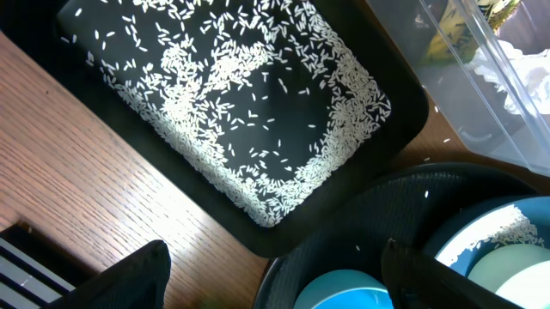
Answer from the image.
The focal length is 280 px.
Input: For the next grasp on the black tray at [27, 15], shift left or shift right?
Output: left
Input: how far ahead of the gripper tips is the black tray at [27, 15] along its axis
Give it in m. Leave out the unit.
Output: 0.147
